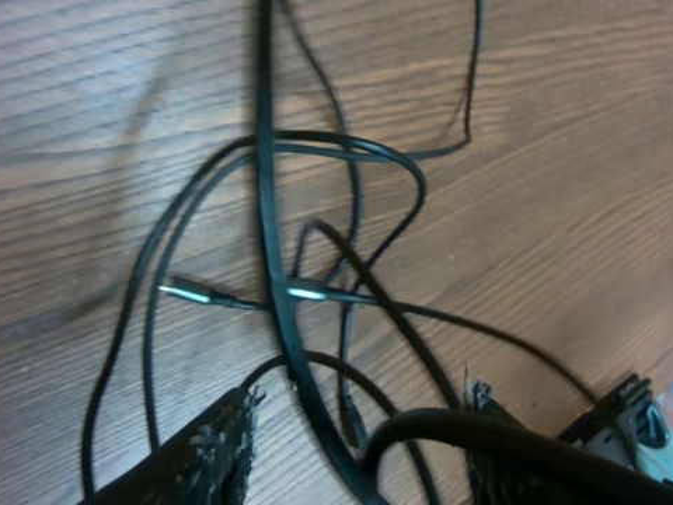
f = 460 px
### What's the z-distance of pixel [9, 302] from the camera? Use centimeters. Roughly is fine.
22cm

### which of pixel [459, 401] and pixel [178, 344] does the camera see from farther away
Pixel [459, 401]

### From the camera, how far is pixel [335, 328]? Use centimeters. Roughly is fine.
31cm

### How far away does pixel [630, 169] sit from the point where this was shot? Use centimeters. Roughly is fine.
43cm

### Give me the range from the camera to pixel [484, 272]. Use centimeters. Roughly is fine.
36cm

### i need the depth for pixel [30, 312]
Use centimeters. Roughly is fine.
23cm

